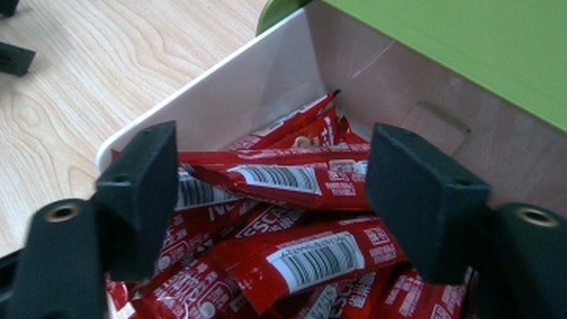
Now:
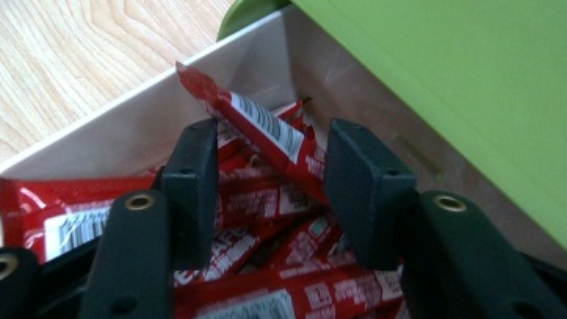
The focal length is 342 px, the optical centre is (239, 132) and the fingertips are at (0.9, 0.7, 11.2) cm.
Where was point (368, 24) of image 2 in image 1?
[379, 4]
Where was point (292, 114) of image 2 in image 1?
[324, 106]
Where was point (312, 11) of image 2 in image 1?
[332, 0]
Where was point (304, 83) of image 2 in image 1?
[331, 78]
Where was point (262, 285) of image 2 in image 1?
[326, 229]
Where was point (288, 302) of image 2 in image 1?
[352, 239]
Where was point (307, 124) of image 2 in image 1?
[340, 116]
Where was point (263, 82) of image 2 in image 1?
[294, 82]
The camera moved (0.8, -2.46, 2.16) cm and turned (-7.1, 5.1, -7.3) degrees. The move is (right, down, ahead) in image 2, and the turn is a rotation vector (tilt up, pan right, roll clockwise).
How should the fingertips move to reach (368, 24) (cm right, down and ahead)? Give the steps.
Match in image 1: (379, 4)
Lens distortion: small
Corrected for the turn = (379, 4) rotated by (7.1, -5.1, 7.3) degrees = (369, -24)
Parallax in y = -24 - 24 = -48 px
Pixels from centre = -24 - 132 = -156 px
Depth = (focal length × move down - pixels from centre × move ahead) / parallax = (342 × (-2.46) - (-156) × 2.16) / (-48) = (-841.32 - (-336.96)) / (-48) = -504.36 / (-48) = 10.5 cm
Right of the camera = (x - centre x) × depth / focal length = (368 - 239) × 10.5 / 342 = 4.0 cm
Down from the camera = (y - centre y) × depth / focal length = (24 - 132) × 10.5 / 342 = -3.3 cm
From the fingertips = (right, down, depth) - fingertips = (4.0, -3.3, 10.5) - (0.9, 0.7, 11.2) = (3.1, -4.0, -0.7) cm
Between the fingers? no
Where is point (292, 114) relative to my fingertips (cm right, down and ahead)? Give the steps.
Match in image 1: (324, 106)
Lens distortion: small
Corrected for the turn = (324, 106) rotated by (7.1, -5.1, 7.3) degrees = (299, 73)
Parallax in y = 73 - 114 = -41 px
Pixels from centre = 73 - 132 = -59 px
Depth = (focal length × move down - pixels from centre × move ahead) / parallax = (342 × (-2.46) - (-59) × 2.16) / (-41) = (-841.32 - (-127.44)) / (-41) = -713.88 / (-41) = 17.4 cm
Right of the camera = (x - centre x) × depth / focal length = (292 - 239) × 17.4 / 342 = 2.7 cm
Down from the camera = (y - centre y) × depth / focal length = (114 - 132) × 17.4 / 342 = -0.9 cm
From the fingertips = (right, down, depth) - fingertips = (2.7, -0.9, 17.4) - (0.9, 0.7, 11.2) = (1.8, -1.6, 6.2) cm
Between the fingers? no
